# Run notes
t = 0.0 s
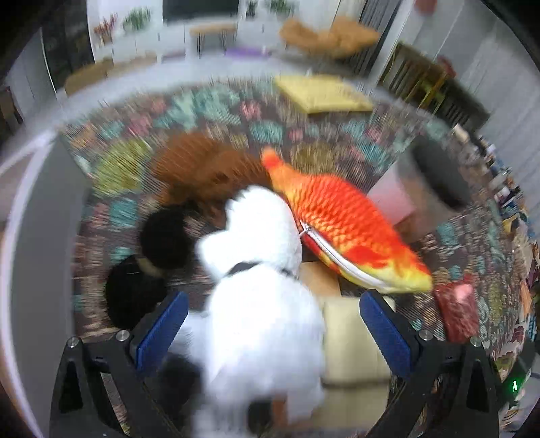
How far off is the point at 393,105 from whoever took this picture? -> 0.459 meters
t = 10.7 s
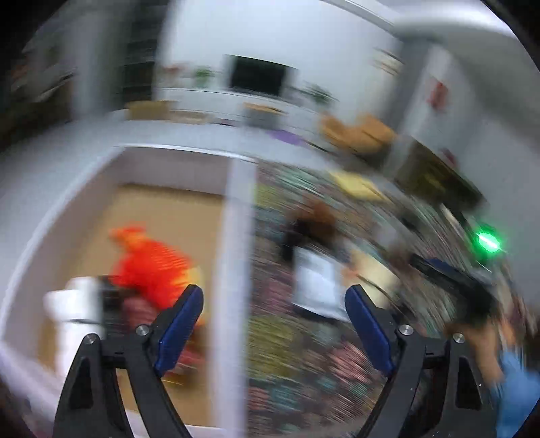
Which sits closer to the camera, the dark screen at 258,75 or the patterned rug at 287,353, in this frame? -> The patterned rug
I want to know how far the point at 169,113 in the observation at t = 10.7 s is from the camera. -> 2.181 meters
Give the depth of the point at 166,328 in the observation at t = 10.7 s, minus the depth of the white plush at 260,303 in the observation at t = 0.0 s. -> -0.041 meters
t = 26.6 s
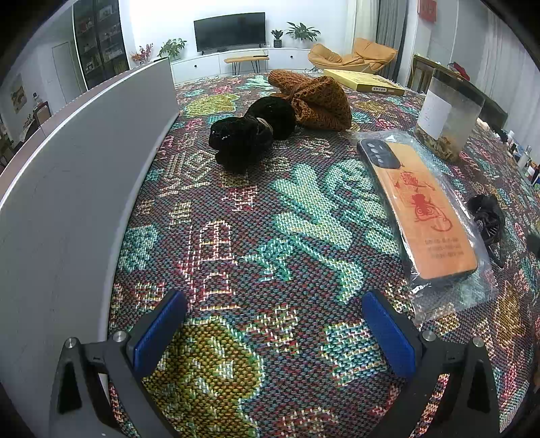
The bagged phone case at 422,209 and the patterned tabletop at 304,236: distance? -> 0.106 meters
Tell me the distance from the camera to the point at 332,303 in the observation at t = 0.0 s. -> 0.147 meters
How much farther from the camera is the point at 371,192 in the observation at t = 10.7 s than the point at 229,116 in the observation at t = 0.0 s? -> 0.369 meters
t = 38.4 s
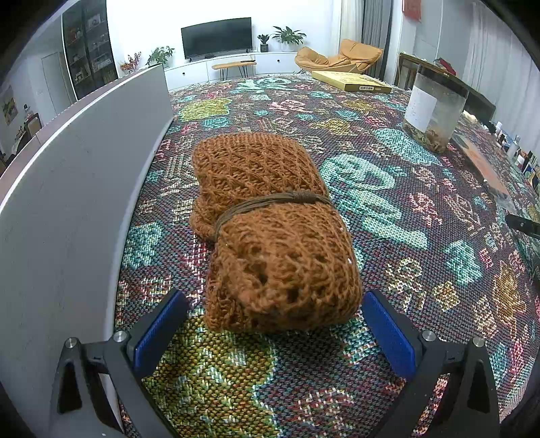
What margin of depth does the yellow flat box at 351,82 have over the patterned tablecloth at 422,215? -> 0.212 meters
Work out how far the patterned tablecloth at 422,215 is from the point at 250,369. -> 0.183 meters
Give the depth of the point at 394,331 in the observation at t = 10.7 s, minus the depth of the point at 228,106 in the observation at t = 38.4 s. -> -0.229 meters
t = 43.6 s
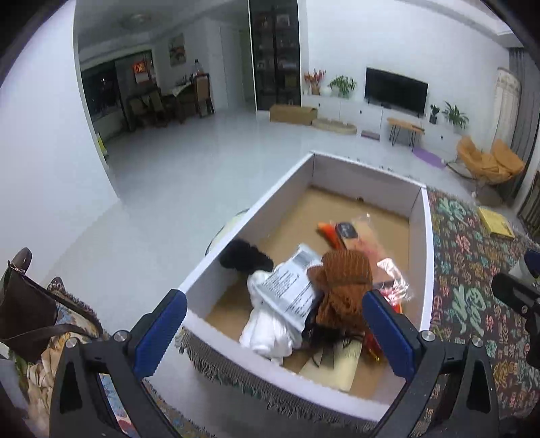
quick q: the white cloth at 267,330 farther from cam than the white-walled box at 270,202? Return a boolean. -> False
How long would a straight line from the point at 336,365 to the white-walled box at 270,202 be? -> 0.287 meters
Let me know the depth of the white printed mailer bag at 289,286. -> 0.258 meters
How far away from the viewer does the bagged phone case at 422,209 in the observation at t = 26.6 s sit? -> 0.141 meters
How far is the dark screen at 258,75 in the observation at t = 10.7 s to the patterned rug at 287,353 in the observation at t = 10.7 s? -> 3.112 meters
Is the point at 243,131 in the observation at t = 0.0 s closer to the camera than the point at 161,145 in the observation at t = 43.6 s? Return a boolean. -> True
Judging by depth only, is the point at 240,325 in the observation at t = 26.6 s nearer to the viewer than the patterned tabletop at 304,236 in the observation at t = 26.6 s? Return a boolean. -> True
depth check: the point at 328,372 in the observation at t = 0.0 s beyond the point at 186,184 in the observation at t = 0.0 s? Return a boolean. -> False
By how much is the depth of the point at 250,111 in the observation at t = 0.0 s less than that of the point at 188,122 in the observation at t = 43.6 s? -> 2.954 meters
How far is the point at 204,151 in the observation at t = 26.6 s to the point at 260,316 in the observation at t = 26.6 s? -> 0.177 meters
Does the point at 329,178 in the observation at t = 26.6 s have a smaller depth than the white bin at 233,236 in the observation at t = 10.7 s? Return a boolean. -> True
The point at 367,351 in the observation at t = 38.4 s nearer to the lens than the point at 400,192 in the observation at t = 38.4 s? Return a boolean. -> True
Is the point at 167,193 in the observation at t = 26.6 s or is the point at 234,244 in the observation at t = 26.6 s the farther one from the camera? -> The point at 167,193 in the observation at t = 26.6 s
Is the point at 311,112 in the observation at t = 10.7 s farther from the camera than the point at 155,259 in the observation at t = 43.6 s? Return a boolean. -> True
